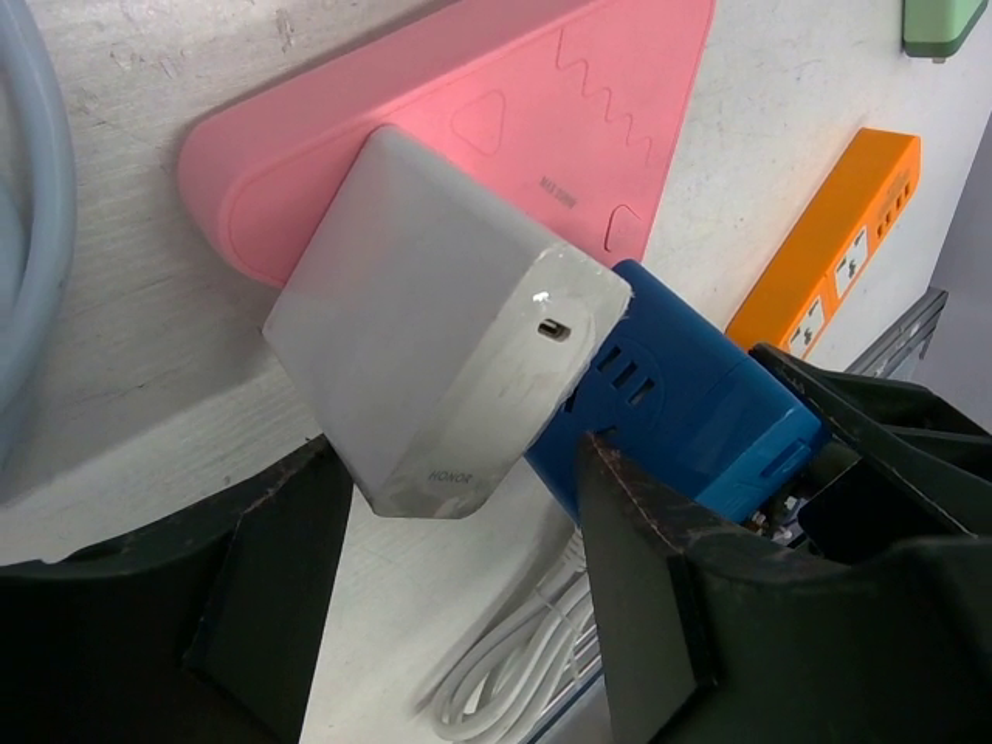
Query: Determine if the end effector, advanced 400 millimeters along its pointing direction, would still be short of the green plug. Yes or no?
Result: No
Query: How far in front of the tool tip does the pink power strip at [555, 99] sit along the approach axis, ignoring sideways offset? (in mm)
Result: Approximately 57 millimeters
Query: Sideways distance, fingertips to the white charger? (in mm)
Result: Left: 3 millimeters
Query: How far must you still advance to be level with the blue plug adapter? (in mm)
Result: Approximately 7 millimeters
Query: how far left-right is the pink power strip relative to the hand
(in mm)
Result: Right: 21 millimeters
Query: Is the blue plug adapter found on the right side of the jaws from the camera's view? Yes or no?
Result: Yes
